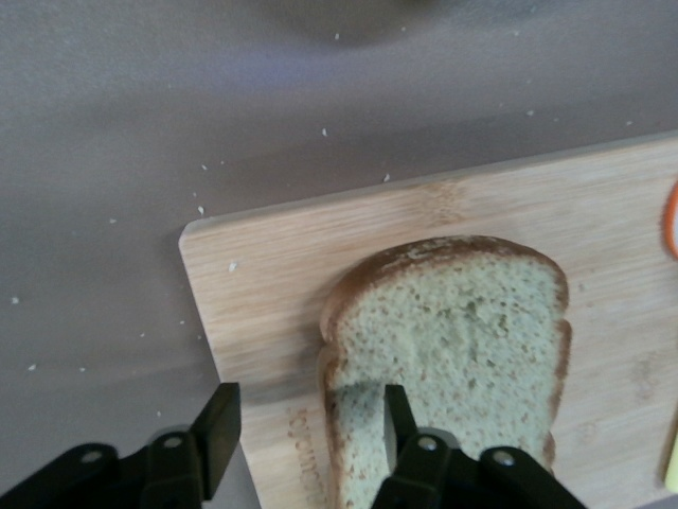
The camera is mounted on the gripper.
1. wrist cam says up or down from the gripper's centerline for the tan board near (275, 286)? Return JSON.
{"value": "up"}
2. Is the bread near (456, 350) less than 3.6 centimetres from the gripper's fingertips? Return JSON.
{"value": false}
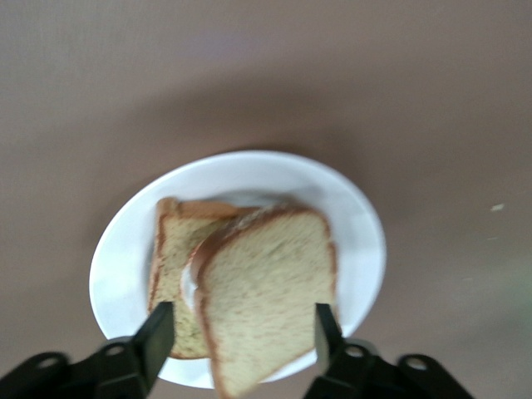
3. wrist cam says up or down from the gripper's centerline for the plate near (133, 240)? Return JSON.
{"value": "up"}
